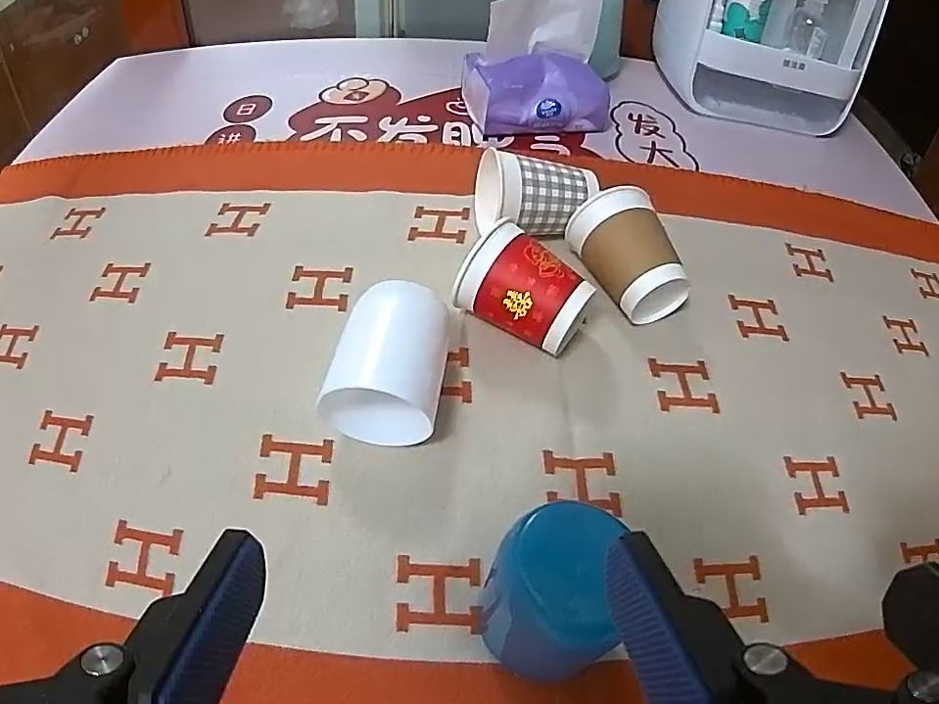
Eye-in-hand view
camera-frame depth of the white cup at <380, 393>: 34.0 centimetres
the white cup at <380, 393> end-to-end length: 10.7 centimetres
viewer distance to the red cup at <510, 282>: 39.5 centimetres
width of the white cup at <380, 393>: 6.8 centimetres
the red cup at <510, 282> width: 8.5 centimetres
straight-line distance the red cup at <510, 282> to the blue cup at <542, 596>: 22.4 centimetres
